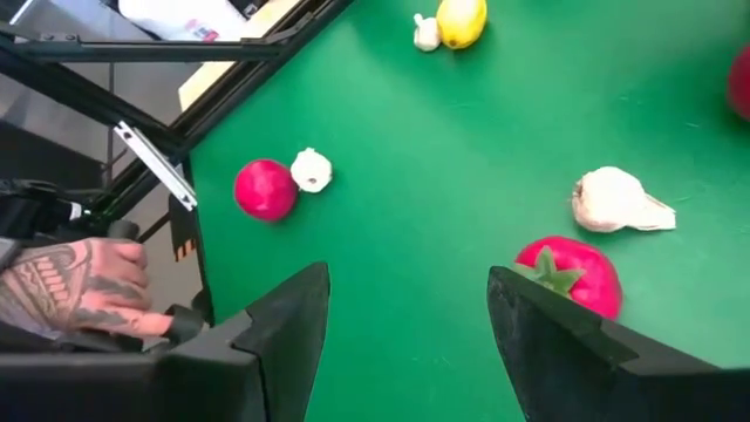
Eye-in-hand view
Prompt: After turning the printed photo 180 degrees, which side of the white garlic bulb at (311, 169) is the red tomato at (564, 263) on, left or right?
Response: Left

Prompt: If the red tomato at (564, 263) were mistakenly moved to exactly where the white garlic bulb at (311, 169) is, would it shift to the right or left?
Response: Left

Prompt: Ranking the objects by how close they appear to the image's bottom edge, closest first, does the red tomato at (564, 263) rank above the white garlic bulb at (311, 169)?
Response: Yes

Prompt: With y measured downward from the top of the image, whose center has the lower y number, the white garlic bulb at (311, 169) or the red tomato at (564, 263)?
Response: The white garlic bulb

